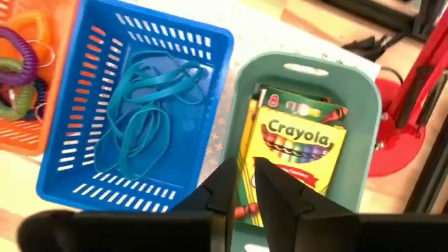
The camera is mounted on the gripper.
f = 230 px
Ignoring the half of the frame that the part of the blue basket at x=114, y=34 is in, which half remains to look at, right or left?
Right
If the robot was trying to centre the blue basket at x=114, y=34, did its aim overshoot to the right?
Yes
